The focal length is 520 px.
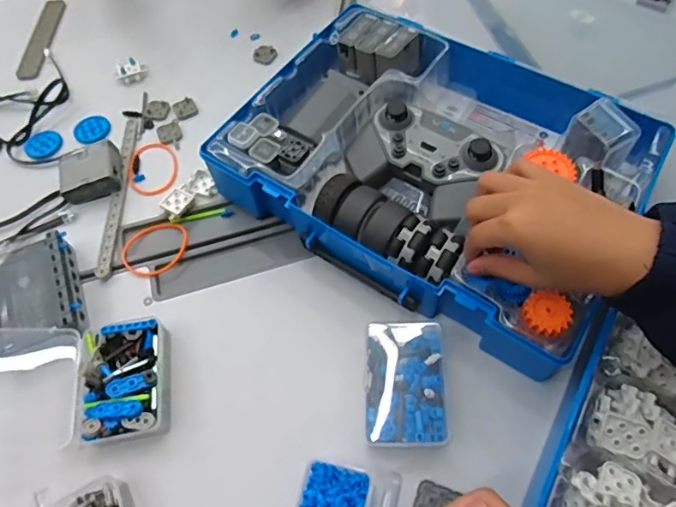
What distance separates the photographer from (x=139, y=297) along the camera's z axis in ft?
1.609

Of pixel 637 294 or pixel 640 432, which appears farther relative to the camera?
pixel 640 432

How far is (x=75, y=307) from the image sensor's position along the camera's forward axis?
46.8 cm

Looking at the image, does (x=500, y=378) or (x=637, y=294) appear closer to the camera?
(x=637, y=294)

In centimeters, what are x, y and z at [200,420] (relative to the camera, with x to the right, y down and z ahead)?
(-11.0, 13.5, 43.4)

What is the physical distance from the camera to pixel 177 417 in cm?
43.6

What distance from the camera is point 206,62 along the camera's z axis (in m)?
0.644

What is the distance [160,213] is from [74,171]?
0.096 meters

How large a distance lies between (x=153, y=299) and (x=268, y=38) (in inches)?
14.36

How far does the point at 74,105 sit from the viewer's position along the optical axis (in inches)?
24.33

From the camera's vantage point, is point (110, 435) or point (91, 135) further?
point (91, 135)

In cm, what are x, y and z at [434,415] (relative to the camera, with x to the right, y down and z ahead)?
(7.4, 12.2, 39.3)

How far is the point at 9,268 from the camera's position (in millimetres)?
483

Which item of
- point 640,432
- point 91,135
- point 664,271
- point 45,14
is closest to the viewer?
point 664,271

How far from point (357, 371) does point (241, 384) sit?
3.87 inches

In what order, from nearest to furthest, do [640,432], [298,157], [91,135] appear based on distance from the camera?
[640,432], [298,157], [91,135]

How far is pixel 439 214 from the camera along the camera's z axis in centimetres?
46.4

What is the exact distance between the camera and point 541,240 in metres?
0.320

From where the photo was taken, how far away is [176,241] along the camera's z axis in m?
0.517

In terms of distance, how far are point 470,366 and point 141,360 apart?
271 millimetres

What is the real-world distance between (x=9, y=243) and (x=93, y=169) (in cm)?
10.4

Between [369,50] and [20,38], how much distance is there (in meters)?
0.470

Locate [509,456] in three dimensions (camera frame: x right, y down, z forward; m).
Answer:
(0.133, 0.156, 0.401)
